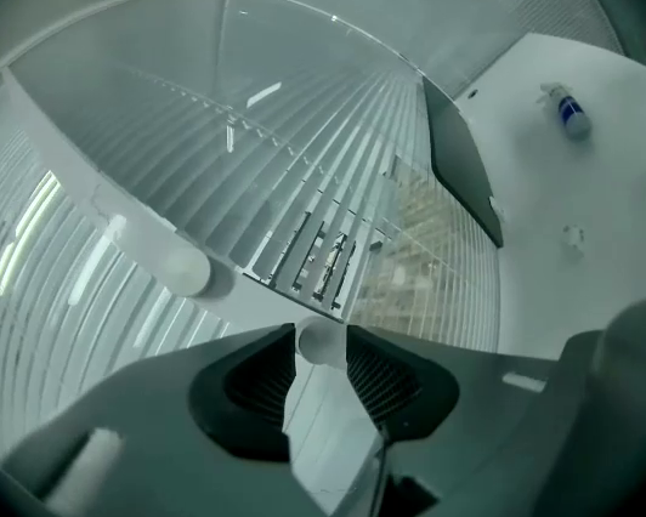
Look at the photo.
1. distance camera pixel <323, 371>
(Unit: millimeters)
approx. 146 mm
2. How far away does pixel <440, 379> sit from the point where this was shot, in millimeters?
approx. 44 mm
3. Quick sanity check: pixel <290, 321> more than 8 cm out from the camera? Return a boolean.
true
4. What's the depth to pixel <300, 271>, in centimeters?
approx. 16.0 cm
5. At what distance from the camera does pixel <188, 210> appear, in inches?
approx. 5.3 in
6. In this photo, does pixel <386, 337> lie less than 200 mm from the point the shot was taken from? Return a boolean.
true
